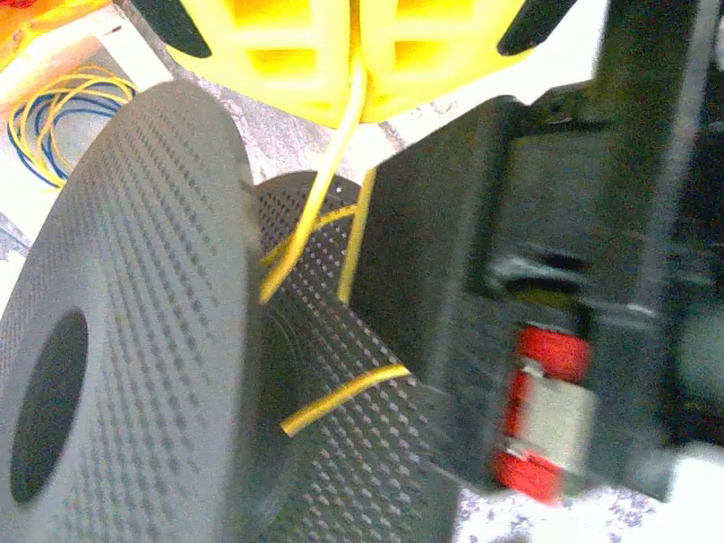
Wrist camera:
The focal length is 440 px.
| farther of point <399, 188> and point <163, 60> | point <163, 60> |
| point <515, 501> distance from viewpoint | 49.2 cm |
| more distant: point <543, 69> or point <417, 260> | point <543, 69> |
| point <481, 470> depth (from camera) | 5.2 cm |
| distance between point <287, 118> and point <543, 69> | 22.5 cm |
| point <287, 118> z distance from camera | 40.2 cm |
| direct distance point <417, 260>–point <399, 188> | 2.0 cm |
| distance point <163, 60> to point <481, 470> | 42.3 cm |
